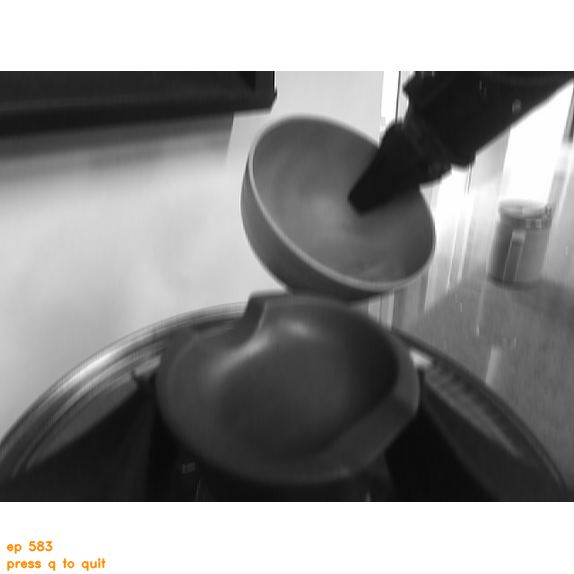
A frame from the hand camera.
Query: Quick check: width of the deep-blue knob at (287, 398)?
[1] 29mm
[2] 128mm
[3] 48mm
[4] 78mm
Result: [3] 48mm
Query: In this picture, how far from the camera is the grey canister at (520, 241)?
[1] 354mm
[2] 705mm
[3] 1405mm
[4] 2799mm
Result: [2] 705mm
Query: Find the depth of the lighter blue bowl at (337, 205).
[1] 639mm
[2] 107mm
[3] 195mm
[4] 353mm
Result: [4] 353mm
